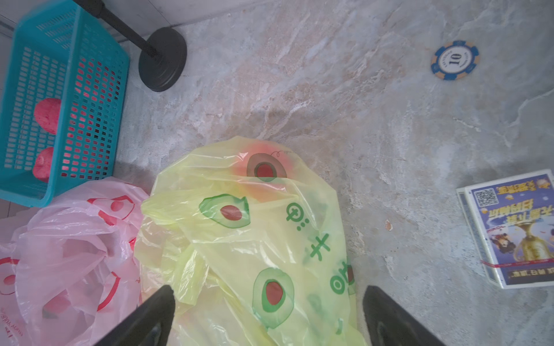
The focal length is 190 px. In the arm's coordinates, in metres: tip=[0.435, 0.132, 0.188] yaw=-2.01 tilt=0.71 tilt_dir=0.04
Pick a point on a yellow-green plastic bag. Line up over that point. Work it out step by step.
Yellow-green plastic bag: at (241, 237)
Where the gripper would land: (300, 263)
Offset right in the image ≈ -0.049 m
Offset up in the image ≈ 0.018 m
Image right, in the arm's axes = (cos(yaw), sin(yaw)) = (cos(-2.01), sin(-2.01)) = (-0.425, -0.905)
Image up, in the arm's axes = (-sin(yaw), cos(yaw)) = (0.905, -0.425)
Move = offset right · image right + offset up · image up = -0.049 · (-0.425, -0.905) + 0.018 · (0.905, -0.425) = (0.037, 0.037) m
Goal = tip + move = (0.435, 0.132) + (0.037, 0.037) = (0.472, 0.169) m
Length of the move = √(0.037² + 0.037²) = 0.052 m
Already lined up (within 0.02 m)? 0.052 ≥ 0.02, so no
